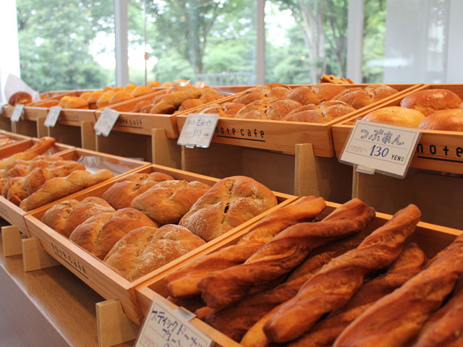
What's the physical length of the glazed bun seen at column 396, row 116? Tell me briefly.
Roughly 8.6 cm.
How far does the price tag seen at column 381, row 147 extend at its longest? Tell me briefly.
Around 9.0 cm long.
Estimate depth: the price tag seen at column 381, row 147. Tell me briefly.
It's about 84.6 cm away.
